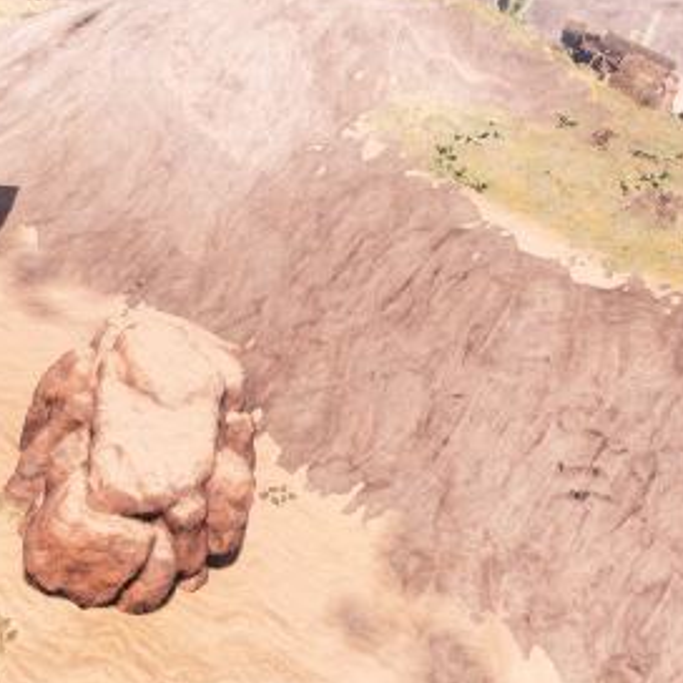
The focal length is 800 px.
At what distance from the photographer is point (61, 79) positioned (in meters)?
20.5

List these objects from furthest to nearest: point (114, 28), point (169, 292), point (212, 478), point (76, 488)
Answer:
point (114, 28) → point (169, 292) → point (212, 478) → point (76, 488)

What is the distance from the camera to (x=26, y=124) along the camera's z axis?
1953 cm

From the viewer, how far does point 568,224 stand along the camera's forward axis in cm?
1517

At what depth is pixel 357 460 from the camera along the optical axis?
1326 centimetres

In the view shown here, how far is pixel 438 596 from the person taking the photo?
11.8 metres

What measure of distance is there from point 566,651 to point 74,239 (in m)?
12.1

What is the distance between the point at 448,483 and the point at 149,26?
47.5ft

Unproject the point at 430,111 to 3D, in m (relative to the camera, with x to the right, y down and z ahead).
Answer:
(2.09, -5.57, 19.01)

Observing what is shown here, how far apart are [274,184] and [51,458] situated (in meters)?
8.54

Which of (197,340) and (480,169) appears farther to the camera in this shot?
(480,169)

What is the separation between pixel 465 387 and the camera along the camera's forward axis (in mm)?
13267

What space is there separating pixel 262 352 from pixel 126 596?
5.94 metres

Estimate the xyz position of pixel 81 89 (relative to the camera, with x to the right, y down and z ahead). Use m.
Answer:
(-6.61, -6.44, 19.68)

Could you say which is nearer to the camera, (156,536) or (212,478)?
(156,536)

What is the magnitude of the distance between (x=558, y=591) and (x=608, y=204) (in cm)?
785

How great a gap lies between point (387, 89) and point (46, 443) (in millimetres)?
12290

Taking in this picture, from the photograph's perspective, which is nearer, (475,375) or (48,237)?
(475,375)

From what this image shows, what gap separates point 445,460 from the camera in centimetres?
1317

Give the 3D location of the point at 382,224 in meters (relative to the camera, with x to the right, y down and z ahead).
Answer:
(0.75, -2.25, 15.05)

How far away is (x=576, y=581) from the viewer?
12.2 meters

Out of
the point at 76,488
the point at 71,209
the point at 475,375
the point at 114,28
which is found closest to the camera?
the point at 76,488

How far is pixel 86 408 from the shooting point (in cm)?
1002
